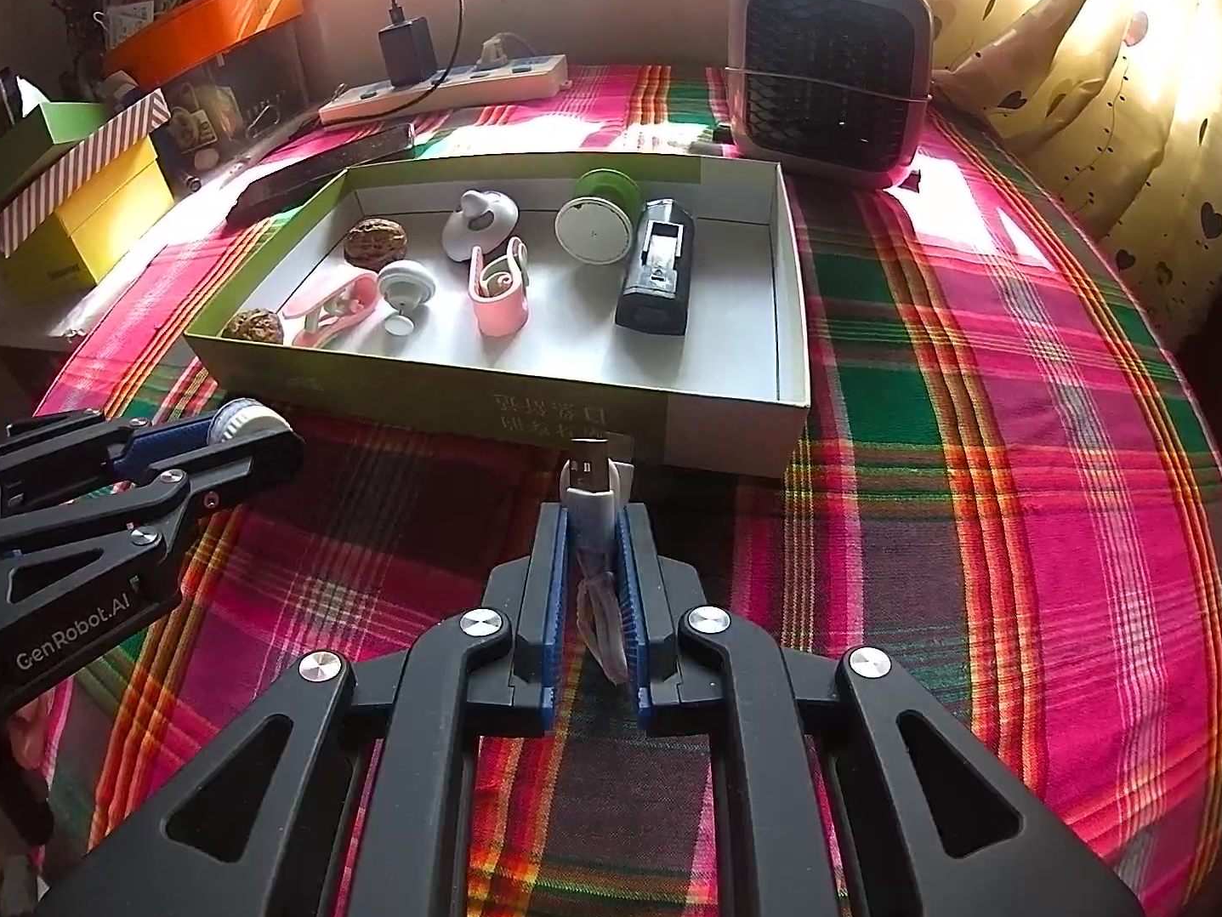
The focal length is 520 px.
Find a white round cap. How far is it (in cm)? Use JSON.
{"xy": [591, 226], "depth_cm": 21.3}
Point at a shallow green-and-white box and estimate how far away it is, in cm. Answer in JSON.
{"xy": [738, 411], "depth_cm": 13.2}
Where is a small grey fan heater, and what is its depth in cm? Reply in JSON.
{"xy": [827, 54], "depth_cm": 21.2}
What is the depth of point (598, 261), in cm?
22.6
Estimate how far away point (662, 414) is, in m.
0.139
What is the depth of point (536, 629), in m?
0.078
